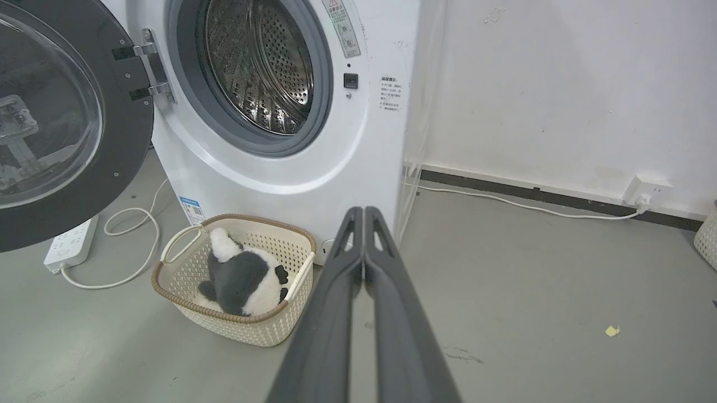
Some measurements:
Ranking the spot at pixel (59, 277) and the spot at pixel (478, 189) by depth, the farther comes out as the spot at pixel (478, 189).
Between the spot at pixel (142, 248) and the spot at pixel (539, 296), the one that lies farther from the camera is the spot at pixel (142, 248).
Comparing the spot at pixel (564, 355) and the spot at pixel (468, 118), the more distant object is the spot at pixel (468, 118).
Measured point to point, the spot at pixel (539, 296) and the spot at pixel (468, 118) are 55.0 cm apart.
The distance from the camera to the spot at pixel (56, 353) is 54.4 cm.
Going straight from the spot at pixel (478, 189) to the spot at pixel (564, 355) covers 58.4 cm.
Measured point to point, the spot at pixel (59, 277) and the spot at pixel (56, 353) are 25.4 cm apart.
